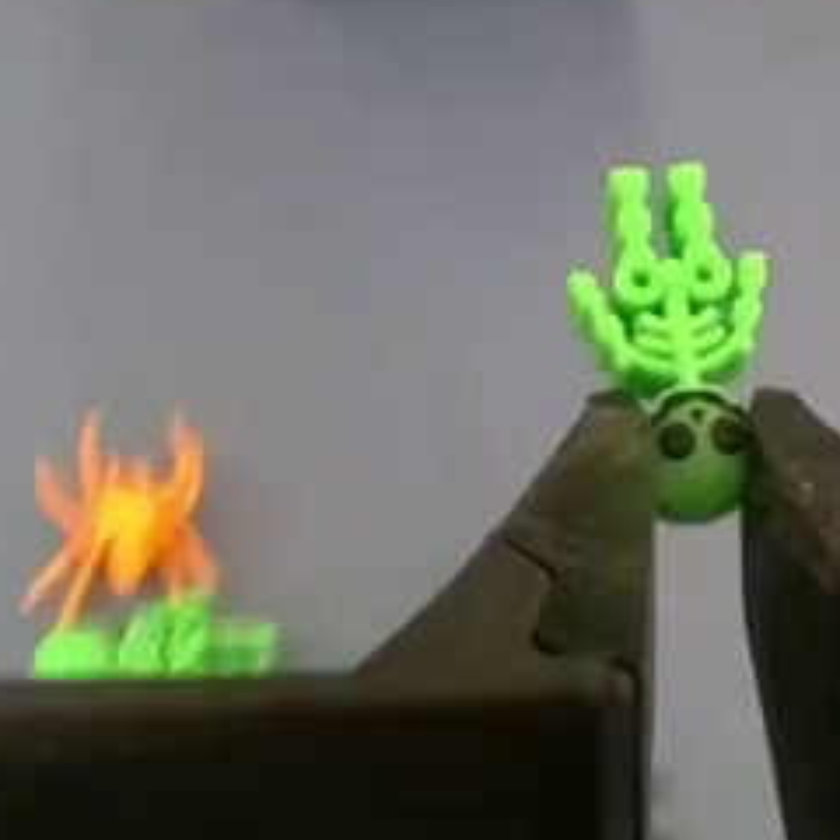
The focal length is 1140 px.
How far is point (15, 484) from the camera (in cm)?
19.0
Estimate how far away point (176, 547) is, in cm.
18.3
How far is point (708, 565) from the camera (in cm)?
19.3
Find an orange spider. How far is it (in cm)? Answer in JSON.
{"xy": [120, 512], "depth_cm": 18.2}
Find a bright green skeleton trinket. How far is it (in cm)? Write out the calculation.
Position in the image: (670, 302)
Edges: (589, 343), (757, 343)
Apparent span = 757 − 589 = 168 px
True span ≈ 1.8 cm
Depth = focal length × true span / apparent span = 1140 × 1.8 / 168 = 12.2 cm
